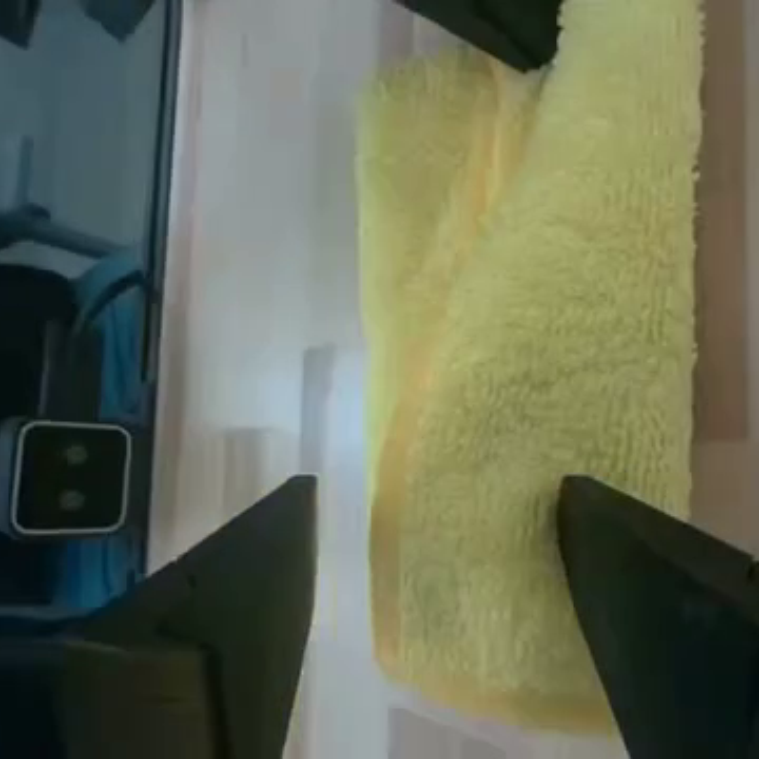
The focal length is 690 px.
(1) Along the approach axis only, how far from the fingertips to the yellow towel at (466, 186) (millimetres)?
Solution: roughly 66 millimetres
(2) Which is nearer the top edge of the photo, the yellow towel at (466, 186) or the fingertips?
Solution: the yellow towel at (466, 186)
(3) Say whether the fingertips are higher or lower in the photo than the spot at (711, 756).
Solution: higher
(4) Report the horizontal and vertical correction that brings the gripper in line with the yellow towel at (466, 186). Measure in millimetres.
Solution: 11 millimetres to the right, then 43 millimetres up
